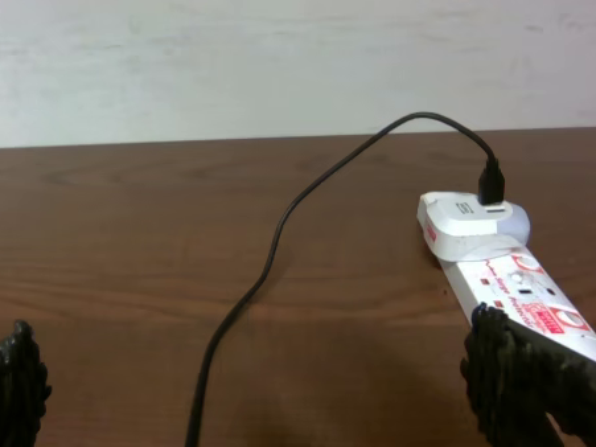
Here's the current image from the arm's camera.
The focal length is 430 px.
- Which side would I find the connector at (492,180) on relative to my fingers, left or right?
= right
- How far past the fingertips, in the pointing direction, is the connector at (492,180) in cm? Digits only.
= 22.7
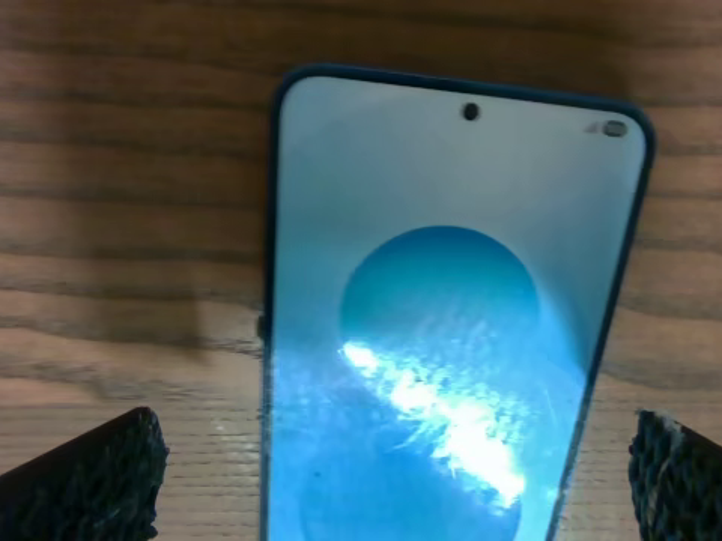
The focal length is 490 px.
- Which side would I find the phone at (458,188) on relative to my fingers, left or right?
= right
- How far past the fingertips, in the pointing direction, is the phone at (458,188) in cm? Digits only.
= 2.8
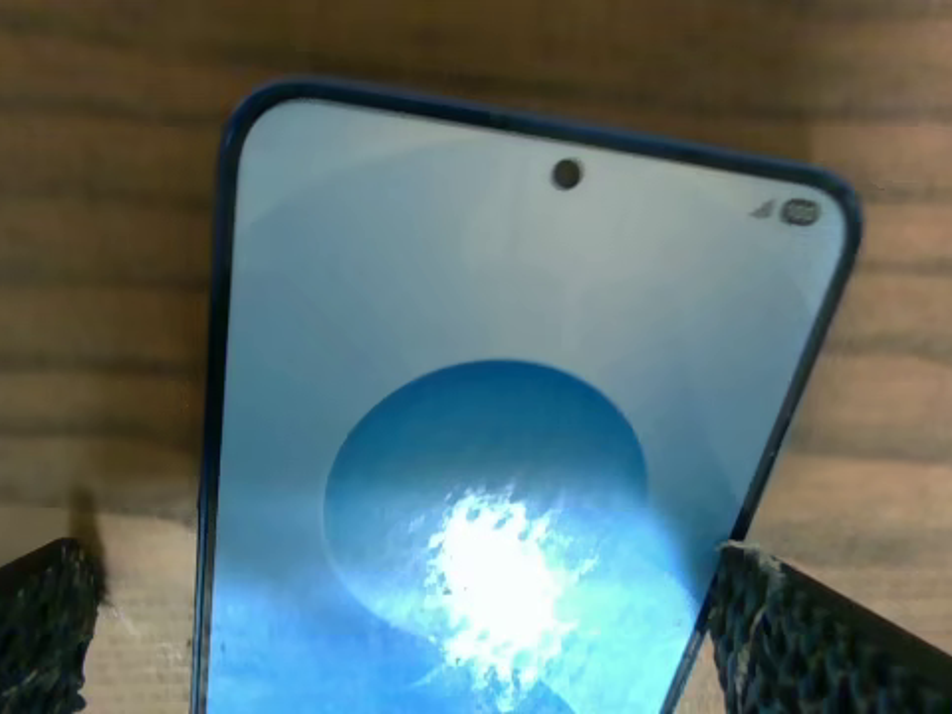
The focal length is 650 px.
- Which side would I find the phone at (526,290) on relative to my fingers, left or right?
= right
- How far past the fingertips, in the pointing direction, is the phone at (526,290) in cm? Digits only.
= 0.9
